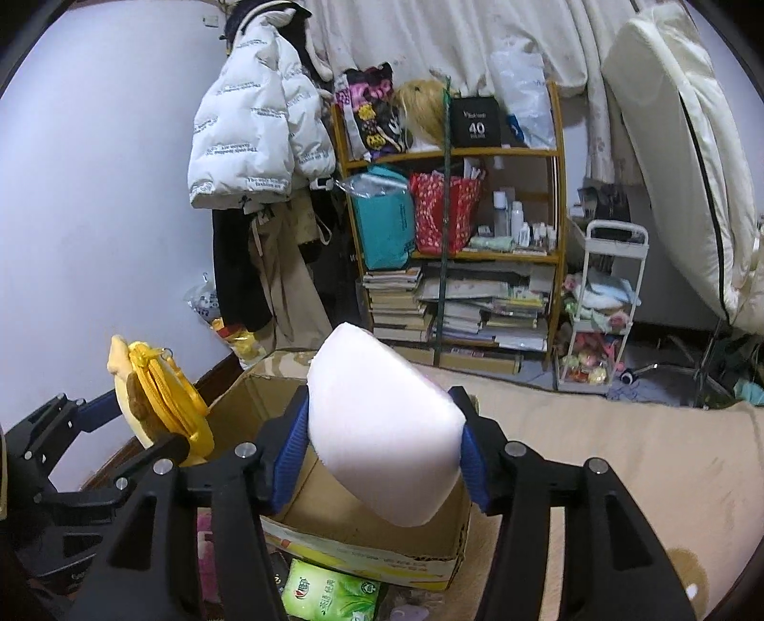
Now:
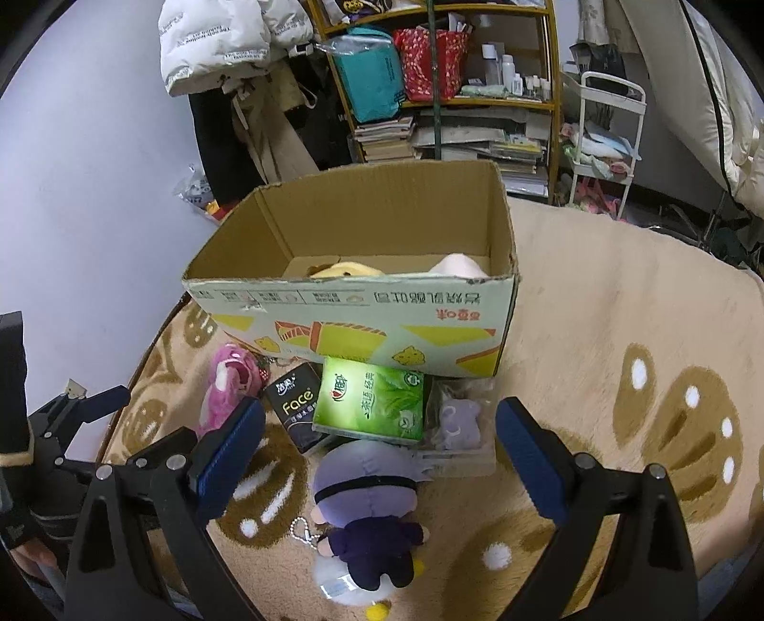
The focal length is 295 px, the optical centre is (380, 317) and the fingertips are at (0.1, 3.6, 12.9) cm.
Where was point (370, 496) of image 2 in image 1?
out of view
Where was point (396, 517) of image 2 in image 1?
out of view
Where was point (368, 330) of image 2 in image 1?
[332, 557]
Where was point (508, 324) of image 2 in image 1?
[455, 572]
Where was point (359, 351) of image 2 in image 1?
[323, 561]
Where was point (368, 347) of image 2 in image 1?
[331, 562]
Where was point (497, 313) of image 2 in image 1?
[443, 571]
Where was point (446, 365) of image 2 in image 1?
[401, 582]
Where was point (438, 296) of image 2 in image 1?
[389, 560]
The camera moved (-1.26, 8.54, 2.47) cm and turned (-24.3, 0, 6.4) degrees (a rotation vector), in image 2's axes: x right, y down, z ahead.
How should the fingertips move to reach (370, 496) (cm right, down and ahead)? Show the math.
Match in image 1: out of view, so can't triangulate
Estimated depth ≈ 15.0 cm
Right of the camera ≈ -0.6 cm
Down from the camera ≈ 10.5 cm
Offset = (right, down, depth) - fingertips = (-0.6, 10.5, 15.0) - (0.1, 3.6, 12.9) = (-0.7, 6.9, 2.1) cm
Between the fingers? no
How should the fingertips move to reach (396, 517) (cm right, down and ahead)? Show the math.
Match in image 1: out of view, so can't triangulate
Estimated depth ≈ 15.2 cm
Right of the camera ≈ 1.0 cm
Down from the camera ≈ 12.4 cm
Offset = (right, down, depth) - fingertips = (1.0, 12.4, 15.2) - (0.1, 3.6, 12.9) = (0.9, 8.8, 2.3) cm
Between the fingers? no
